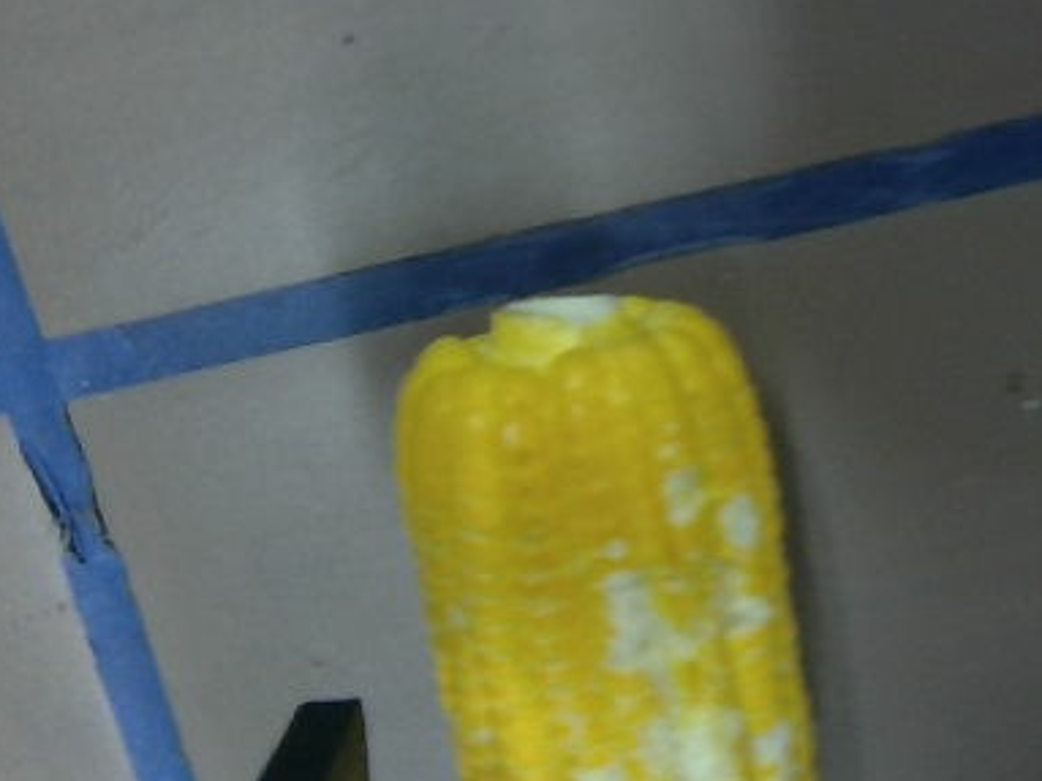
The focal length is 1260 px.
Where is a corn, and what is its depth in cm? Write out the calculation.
Position in the image: (586, 466)
Edge pixels: (434, 646), (787, 595)
Size in pixels = sqrt((787 - 434)^2 + (646 - 595)^2) = 357 px
Actual size ≈ 4.9 cm
Distance from the camera = focal length * actual size / size in pixels = 1260 * 4.9 / 357 = 17.3 cm
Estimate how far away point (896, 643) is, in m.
0.21
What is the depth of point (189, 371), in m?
0.20
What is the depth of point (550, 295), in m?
0.20
